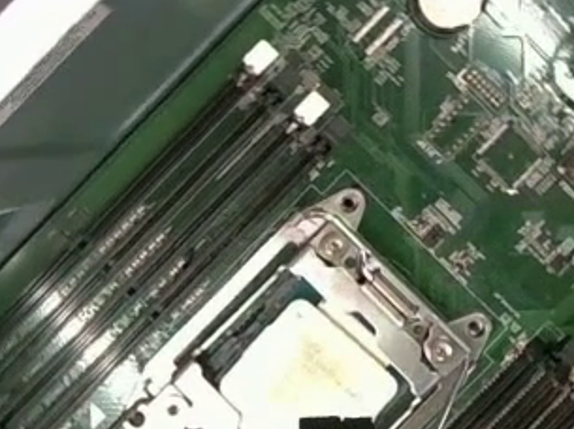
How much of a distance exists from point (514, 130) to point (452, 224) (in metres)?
0.035

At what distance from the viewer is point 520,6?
0.226 meters

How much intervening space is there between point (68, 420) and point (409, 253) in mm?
118

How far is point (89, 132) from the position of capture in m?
0.188

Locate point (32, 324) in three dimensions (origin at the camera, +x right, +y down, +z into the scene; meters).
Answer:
(-0.078, 0.034, 0.233)

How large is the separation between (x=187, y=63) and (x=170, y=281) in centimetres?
6.7

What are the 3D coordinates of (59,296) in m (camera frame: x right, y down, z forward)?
(-0.070, 0.025, 0.232)

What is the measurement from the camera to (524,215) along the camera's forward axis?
0.764 ft

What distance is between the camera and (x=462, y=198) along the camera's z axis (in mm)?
232

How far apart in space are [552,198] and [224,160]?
0.336 feet

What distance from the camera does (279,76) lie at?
0.690 ft

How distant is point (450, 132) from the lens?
230mm

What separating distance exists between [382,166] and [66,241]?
10.0 centimetres

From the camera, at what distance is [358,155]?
23.0 centimetres

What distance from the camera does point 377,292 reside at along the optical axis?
22.8cm

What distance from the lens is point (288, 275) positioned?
229 millimetres

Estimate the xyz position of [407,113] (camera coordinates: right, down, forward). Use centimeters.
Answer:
(3.7, -3.1, 22.9)

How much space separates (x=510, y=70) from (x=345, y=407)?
11.5 cm
